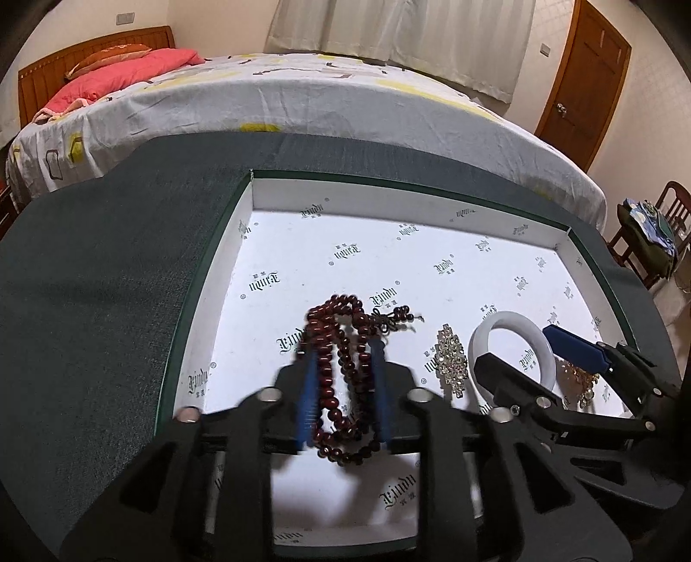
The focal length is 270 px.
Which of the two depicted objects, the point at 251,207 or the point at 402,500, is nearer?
the point at 402,500

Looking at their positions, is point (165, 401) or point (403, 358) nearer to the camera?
point (165, 401)

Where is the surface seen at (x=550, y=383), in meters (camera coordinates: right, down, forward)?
(0.133, 0.068, 0.125)

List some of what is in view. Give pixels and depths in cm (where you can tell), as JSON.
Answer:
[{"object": "chair", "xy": [639, 244]}, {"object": "dark red bead string", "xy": [340, 368]}, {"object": "wooden door", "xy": [582, 82]}, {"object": "white printed box", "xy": [302, 268], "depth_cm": 16.3}, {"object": "bed", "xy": [302, 103], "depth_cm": 36.6}, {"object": "dark green cloth", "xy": [108, 259]}]

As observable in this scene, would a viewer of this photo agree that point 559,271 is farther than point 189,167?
No

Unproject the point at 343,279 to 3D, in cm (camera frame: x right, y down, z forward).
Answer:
(-0.1, 0.0, 16.2)

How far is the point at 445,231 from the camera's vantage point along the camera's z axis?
0.213m

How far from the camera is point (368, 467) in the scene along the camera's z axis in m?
0.095

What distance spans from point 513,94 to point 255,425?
7.281ft

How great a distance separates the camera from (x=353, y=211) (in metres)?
0.202

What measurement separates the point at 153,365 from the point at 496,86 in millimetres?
2091

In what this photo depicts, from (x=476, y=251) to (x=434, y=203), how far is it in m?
0.054

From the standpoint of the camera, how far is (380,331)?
141mm

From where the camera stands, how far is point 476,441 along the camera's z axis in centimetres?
6.3

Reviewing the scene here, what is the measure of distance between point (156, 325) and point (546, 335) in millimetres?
248

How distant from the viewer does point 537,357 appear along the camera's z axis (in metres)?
0.142

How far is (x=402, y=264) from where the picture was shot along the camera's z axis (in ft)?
0.586

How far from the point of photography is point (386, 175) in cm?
30.3
